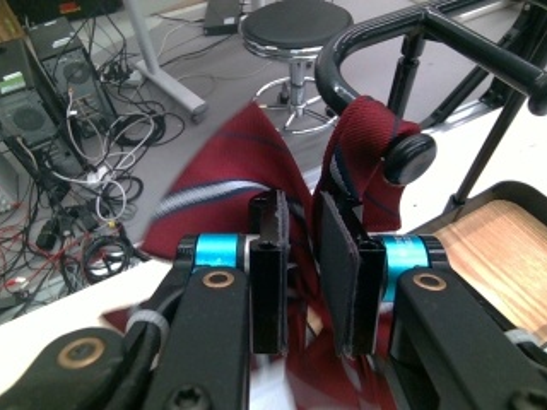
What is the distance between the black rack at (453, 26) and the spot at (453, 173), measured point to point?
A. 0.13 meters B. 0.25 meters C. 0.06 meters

B

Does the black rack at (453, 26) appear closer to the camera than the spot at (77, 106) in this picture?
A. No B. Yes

B

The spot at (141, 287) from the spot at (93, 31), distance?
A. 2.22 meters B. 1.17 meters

A

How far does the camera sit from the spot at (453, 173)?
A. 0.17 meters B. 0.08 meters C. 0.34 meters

C

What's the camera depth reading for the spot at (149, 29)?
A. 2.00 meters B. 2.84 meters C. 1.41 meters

A

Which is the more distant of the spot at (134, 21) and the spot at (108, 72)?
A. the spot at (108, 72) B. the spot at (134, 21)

A

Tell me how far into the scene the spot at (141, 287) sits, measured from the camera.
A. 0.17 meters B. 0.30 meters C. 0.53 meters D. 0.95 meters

B

